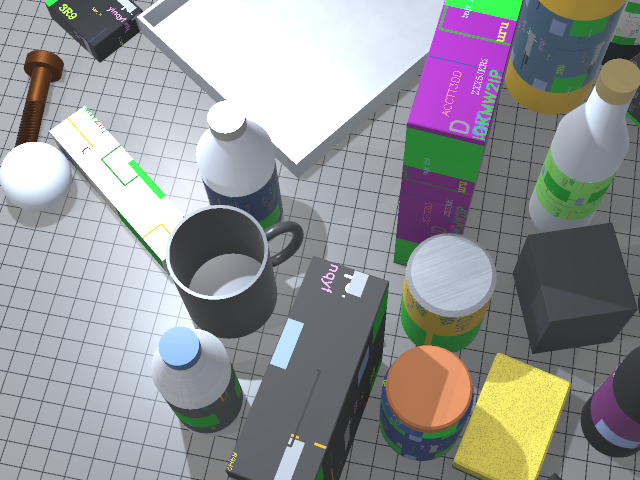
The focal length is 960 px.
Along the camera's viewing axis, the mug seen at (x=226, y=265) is 0.911 m out.
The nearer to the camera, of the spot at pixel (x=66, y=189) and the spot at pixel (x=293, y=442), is the spot at pixel (x=293, y=442).
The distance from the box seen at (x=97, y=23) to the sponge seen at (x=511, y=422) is 0.574 m.
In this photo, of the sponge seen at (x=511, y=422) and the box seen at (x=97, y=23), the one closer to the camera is the sponge.
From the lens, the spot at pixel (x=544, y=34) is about 0.863 m away.
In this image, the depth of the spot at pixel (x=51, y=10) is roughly 1.013 m.
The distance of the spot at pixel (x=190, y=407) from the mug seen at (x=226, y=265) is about 0.192 m.
